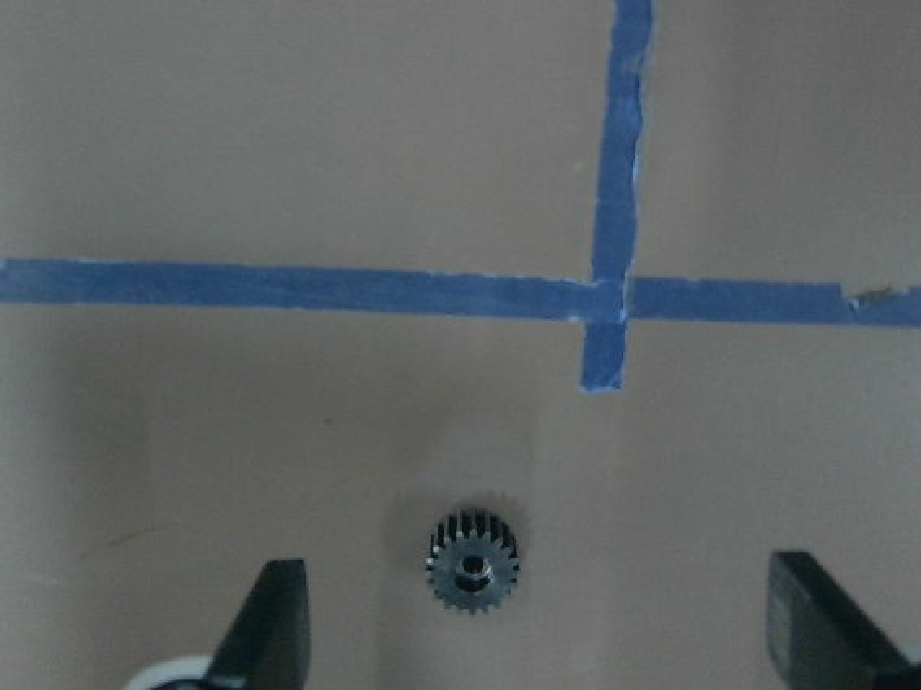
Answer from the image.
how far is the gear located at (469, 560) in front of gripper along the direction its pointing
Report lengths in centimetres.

about 1.6 cm

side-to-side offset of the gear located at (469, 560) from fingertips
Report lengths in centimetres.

left: 1.3 cm

